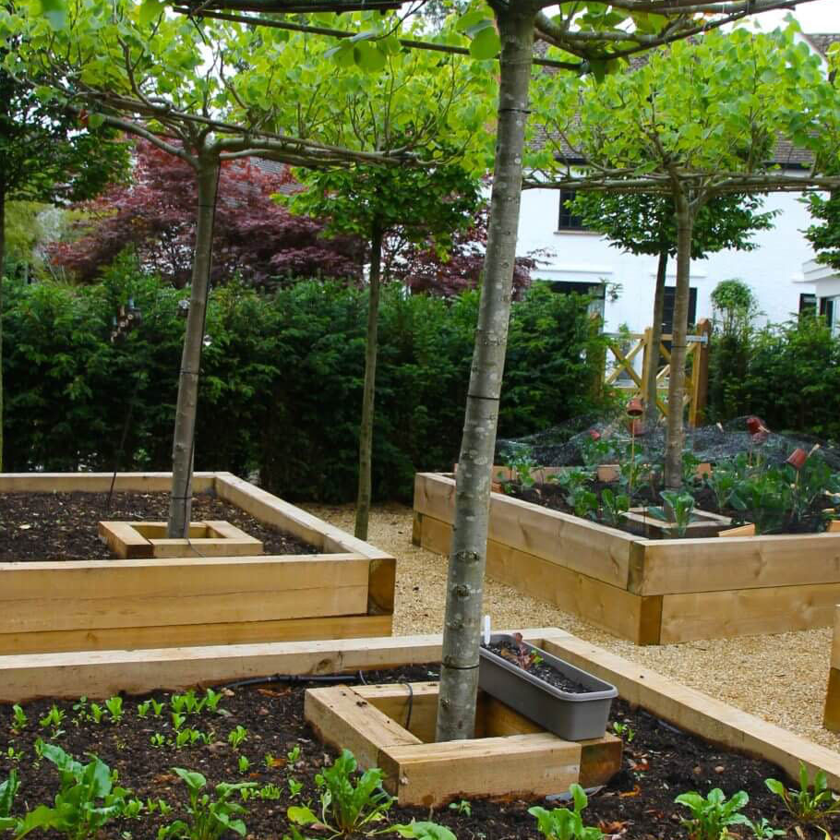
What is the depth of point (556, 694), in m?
2.69
